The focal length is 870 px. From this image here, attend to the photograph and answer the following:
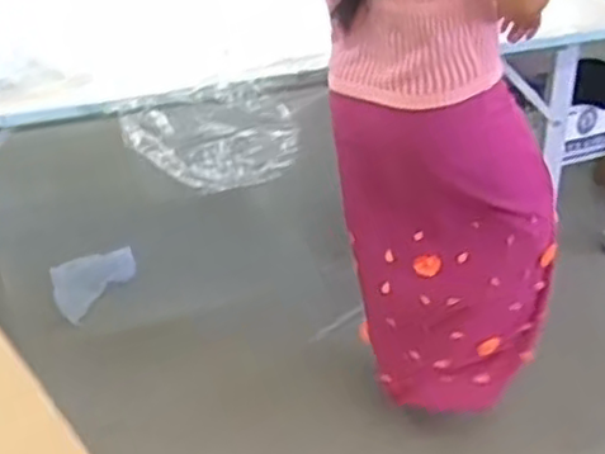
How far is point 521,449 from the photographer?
1761mm

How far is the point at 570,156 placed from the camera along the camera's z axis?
6.971 ft

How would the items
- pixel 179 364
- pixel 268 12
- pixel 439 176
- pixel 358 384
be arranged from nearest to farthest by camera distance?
1. pixel 439 176
2. pixel 268 12
3. pixel 358 384
4. pixel 179 364

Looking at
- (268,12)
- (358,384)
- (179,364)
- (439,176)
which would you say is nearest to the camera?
(439,176)

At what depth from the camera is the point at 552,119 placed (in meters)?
1.988

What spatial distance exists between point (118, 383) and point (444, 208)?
1.023m

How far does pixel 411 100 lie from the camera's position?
1.460 metres

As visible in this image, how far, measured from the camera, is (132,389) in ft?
7.169

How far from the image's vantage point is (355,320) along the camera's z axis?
76.94 inches

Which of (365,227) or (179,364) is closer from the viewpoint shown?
(365,227)

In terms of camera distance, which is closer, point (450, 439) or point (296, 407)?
point (450, 439)

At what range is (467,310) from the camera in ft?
5.549

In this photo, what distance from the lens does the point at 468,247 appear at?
1.636 meters

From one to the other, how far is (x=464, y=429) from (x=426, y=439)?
87 millimetres

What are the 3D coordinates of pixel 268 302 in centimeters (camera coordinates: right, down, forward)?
(-8.2, 18.0, 208.6)

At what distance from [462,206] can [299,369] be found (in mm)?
652

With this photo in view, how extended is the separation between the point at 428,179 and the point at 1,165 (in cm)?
129.0

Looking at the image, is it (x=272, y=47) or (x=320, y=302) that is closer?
(x=272, y=47)

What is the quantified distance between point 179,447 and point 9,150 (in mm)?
906

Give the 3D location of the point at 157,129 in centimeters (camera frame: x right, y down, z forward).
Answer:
(-25.6, -17.2, 153.3)

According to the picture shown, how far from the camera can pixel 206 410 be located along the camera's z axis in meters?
2.123

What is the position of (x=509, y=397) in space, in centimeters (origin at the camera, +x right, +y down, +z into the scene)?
(42.2, 34.7, 177.2)

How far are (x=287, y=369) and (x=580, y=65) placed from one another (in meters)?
0.978
